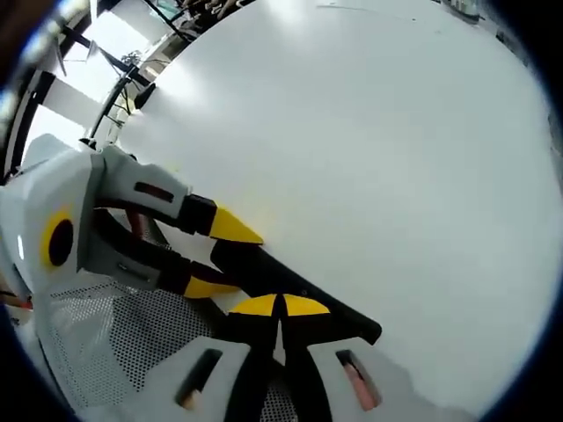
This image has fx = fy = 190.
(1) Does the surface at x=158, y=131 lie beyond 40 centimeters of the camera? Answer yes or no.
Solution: no
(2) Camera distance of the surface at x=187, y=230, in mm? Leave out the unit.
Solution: 112
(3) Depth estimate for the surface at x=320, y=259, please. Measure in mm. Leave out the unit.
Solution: 138
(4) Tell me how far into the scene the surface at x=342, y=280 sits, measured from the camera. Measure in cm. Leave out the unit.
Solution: 12.9
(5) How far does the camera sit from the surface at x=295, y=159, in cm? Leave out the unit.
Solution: 16.3
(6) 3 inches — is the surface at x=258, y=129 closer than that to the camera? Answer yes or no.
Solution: no
